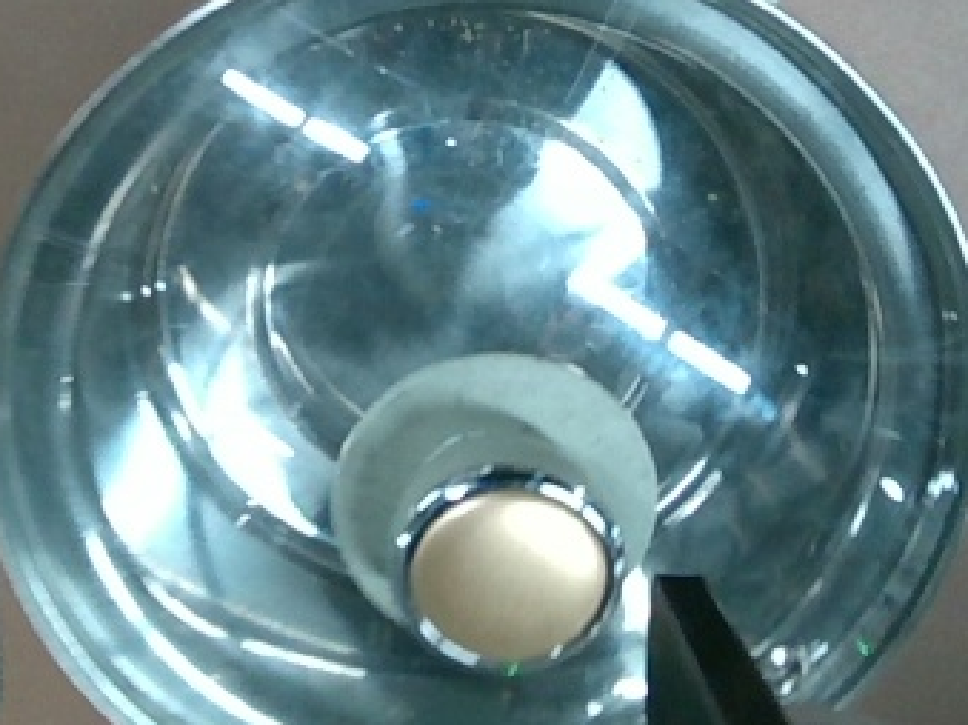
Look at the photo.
### Ranking the objects by how close they appear to the image's bottom edge, closest first, does the lid rank above the tan knob?
a: yes
b: no
b

### First claim: the lid is nearer the camera than the tan knob. Second claim: the tan knob is nearer the camera than the lid. Which is true, the first claim or the second claim?
a: the second claim
b: the first claim
a

